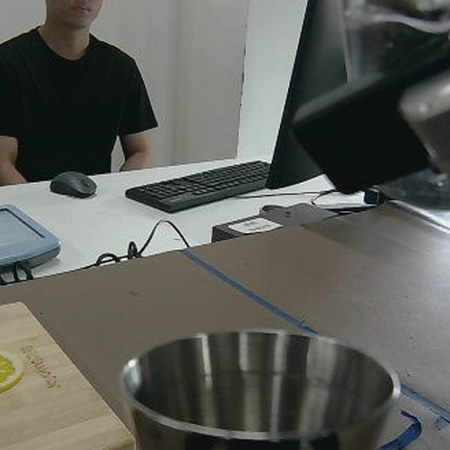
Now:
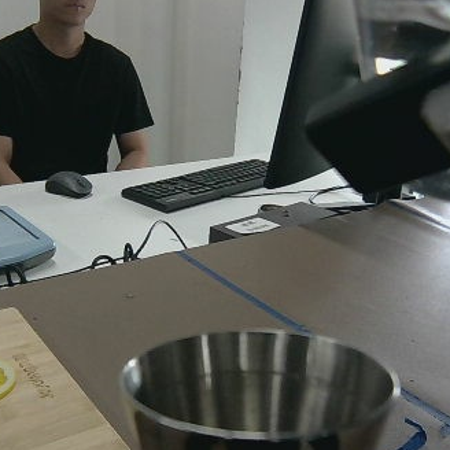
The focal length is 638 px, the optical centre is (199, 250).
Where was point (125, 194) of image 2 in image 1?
[129, 194]
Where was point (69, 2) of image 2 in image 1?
[75, 4]
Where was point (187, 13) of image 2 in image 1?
[191, 16]
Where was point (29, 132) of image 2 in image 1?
[34, 133]
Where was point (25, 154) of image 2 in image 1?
[30, 154]
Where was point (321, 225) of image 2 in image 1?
[322, 225]
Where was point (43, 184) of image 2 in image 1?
[48, 184]
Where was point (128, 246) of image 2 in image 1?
[132, 244]
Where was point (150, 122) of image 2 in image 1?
[154, 124]
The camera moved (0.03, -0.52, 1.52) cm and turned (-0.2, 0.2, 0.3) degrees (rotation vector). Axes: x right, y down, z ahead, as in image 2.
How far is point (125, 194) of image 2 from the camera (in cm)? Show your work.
Match in image 1: (129, 194)
Lens distortion: small
Corrected for the turn = (129, 194) rotated by (0.2, -0.2, -0.3) degrees = (126, 192)
Shift in y = 192 − 194 = -2 px, too small to triangulate
Depth ≈ 132.1 cm
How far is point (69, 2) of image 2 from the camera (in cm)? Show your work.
Match in image 1: (75, 4)
Lens distortion: small
Corrected for the turn = (75, 4) rotated by (0.2, -0.2, -0.3) degrees = (71, 2)
Shift in x = 71 − 69 = 2 px, too small to triangulate
Depth ≈ 158.9 cm
